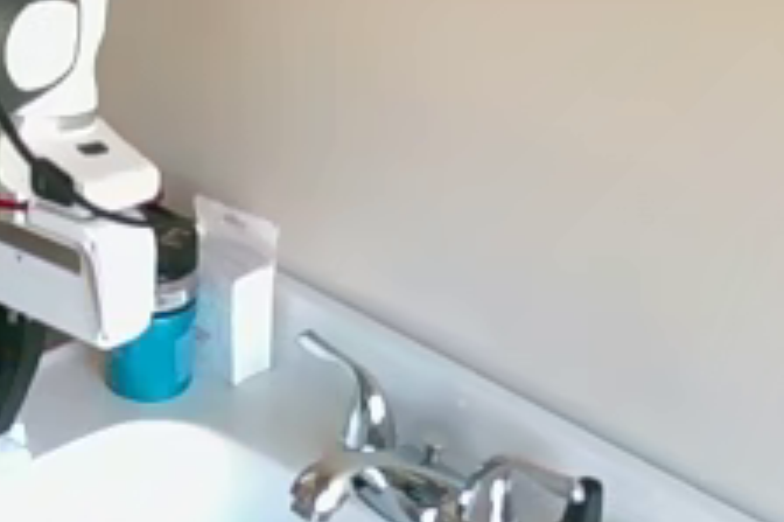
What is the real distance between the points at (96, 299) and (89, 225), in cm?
4.3
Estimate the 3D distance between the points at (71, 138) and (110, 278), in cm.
8.4
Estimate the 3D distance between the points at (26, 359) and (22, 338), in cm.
1.9
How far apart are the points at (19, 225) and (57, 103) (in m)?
0.081
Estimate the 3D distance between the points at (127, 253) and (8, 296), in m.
0.093
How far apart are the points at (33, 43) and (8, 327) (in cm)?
21.0
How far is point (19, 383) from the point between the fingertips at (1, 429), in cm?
4.1
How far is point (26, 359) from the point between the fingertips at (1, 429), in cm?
5.9
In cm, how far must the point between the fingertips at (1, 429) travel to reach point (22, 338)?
7.7
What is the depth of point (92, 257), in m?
0.774
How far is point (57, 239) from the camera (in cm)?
80.0
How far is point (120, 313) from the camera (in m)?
0.791
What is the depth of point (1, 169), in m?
0.777
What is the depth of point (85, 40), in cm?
76.8
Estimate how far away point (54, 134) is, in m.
0.778
